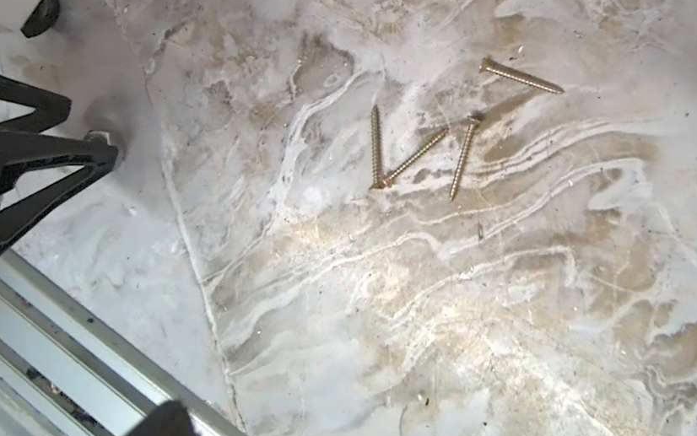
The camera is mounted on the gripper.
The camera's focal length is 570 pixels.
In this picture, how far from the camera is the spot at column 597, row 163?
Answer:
The camera is 23.7 centimeters from the spot at column 597, row 163.
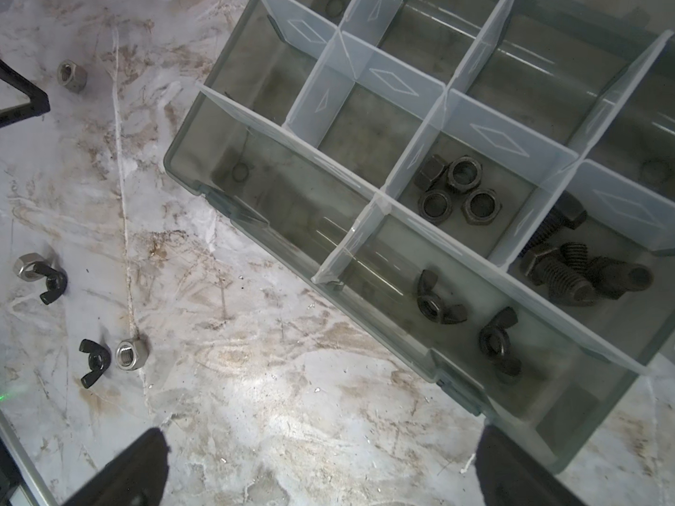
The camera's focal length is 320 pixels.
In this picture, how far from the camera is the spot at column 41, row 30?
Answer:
The camera is 33.3 centimeters from the spot at column 41, row 30.
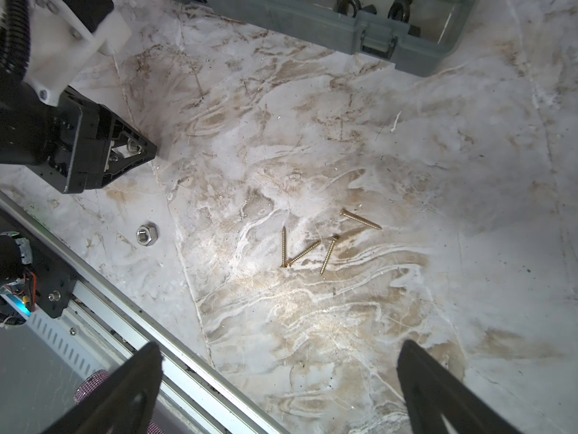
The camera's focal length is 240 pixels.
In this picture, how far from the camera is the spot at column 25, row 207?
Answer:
The camera is 33.8 centimeters from the spot at column 25, row 207.
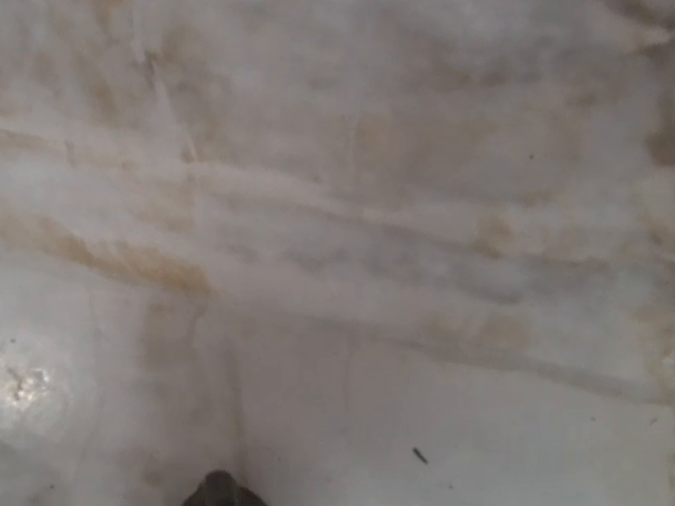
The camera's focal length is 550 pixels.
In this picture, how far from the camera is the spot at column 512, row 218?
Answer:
The camera is 10.7 centimeters from the spot at column 512, row 218.
